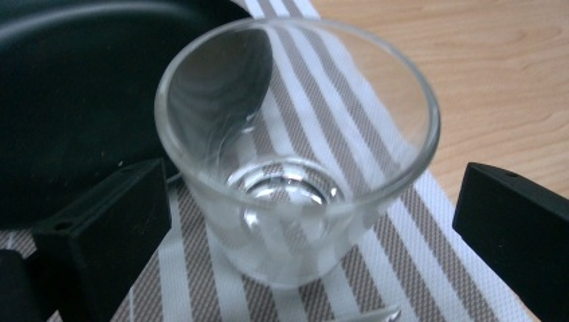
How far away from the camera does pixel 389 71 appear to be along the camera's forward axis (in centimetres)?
9.7

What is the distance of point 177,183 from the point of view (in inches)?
6.09

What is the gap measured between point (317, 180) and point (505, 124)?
0.139 metres

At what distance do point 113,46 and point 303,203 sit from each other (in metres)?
0.172

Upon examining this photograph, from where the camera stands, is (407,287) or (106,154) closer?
(407,287)

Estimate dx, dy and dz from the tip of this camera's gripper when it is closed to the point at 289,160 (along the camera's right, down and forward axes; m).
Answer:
(-0.007, -0.008, 0.053)

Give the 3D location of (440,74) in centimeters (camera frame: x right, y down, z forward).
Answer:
(11.9, -6.6, 22.1)

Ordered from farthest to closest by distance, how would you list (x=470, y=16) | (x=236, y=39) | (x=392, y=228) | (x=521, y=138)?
(x=470, y=16) → (x=521, y=138) → (x=392, y=228) → (x=236, y=39)

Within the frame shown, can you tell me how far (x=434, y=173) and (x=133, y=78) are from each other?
0.637 ft

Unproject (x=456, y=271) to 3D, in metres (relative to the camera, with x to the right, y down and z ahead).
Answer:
(0.081, 0.052, 0.136)

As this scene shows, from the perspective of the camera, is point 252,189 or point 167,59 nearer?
point 252,189

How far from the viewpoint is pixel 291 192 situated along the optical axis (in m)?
0.155

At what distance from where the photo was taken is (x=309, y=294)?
0.417 ft

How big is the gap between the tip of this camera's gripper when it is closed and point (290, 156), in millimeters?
56

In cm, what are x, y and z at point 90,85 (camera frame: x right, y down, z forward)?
(-12.2, -4.8, 18.1)

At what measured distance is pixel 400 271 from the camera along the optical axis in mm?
135

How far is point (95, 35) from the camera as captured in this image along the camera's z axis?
0.206 metres

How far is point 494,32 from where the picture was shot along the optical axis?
260mm

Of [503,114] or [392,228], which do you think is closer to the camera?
[392,228]

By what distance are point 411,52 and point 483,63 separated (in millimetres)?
58

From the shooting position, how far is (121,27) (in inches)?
8.34

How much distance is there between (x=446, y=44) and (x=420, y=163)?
229 mm

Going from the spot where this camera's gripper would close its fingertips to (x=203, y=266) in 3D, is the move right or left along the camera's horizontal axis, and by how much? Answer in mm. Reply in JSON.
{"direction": "left", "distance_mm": 46}

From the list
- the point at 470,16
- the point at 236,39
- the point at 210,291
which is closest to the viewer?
the point at 236,39

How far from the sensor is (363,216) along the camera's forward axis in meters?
0.063

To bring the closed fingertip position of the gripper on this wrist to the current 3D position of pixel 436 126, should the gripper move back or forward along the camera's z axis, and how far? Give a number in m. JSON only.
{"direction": "back", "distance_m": 0.040}

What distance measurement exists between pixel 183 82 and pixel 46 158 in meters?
0.112
